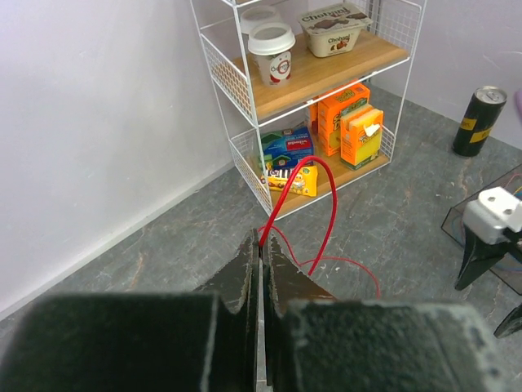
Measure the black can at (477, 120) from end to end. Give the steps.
Physical size ≈ 14.7 cm
Edges: (460, 155), (494, 87)
Size in pixels = √((494 − 460)² + (155 − 87)²) = 76 px
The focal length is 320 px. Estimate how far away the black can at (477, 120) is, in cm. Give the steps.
Depth = focal length × physical size / size in pixels = 320 × 14.7 / 76 = 61.9 cm
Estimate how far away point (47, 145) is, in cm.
51.9
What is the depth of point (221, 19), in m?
0.565
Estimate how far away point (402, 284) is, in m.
0.541
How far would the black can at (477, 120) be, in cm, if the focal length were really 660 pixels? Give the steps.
Depth = focal length × physical size / size in pixels = 660 × 14.7 / 76 = 127.7 cm
